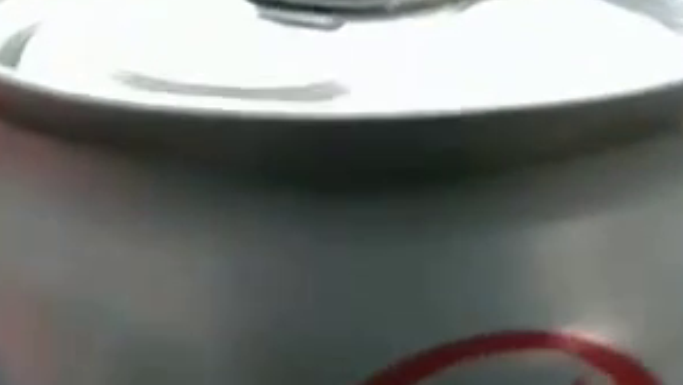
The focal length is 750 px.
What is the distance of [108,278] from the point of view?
49 mm

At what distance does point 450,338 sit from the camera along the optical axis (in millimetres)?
47

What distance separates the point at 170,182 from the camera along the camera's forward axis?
47 millimetres

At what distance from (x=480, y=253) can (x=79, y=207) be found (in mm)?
27

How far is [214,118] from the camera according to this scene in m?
0.04

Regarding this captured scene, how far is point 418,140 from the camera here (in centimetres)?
4.4

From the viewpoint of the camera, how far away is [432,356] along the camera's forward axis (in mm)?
47

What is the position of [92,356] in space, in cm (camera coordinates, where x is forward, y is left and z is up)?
(4.9, 1.7, -1.1)

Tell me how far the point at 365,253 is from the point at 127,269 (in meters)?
0.02

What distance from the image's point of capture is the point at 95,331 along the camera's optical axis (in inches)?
1.93

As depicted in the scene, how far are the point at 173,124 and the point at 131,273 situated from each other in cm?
1.1

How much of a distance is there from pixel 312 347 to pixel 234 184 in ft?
0.04

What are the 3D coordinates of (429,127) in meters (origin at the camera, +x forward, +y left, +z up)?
(0.044, -0.005, 0.004)

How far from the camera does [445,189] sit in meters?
0.05

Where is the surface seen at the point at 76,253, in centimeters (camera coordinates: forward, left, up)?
(5.0, 1.8, -0.4)

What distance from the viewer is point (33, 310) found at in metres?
0.05
